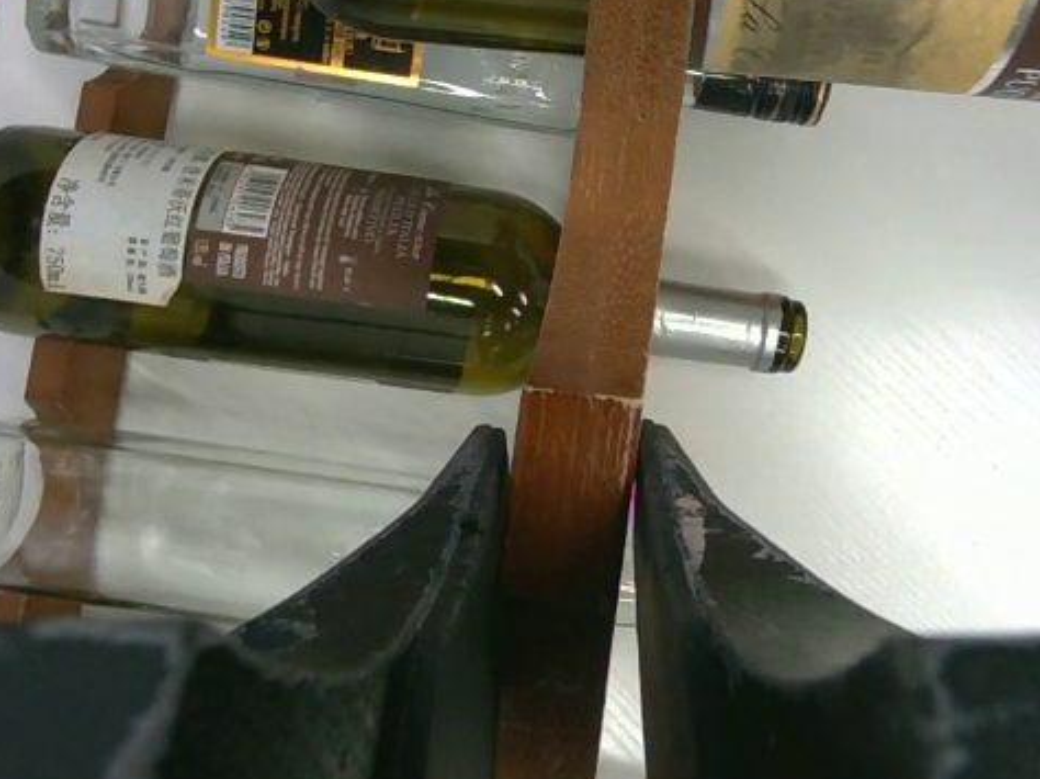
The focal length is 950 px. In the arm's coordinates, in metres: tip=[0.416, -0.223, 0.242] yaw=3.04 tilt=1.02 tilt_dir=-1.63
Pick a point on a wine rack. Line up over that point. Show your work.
Wine rack: pixel (615, 189)
Going straight down, the gripper lands at: (620, 446)
Error right in the picture ≈ 0.007 m
Error up in the picture ≈ 0.036 m
Picture right, in the arm's axes = (cos(yaw), sin(yaw)) = (cos(3.04), sin(3.04)) = (-0.995, 0.101)
Picture up, in the arm's axes = (-sin(yaw), cos(yaw)) = (-0.101, -0.995)
Move = error right · picture right + error up · picture up = 0.007 · (-0.995, 0.101) + 0.036 · (-0.101, -0.995) = (-0.011, -0.035) m
Target = tip + move = (0.416, -0.223) + (-0.011, -0.035) = (0.405, -0.258) m
Length of the move = √((-0.011)² + (-0.035)²) = 0.037 m
Lined up already (within 0.02 m)? 0.037 ≥ 0.02, so no
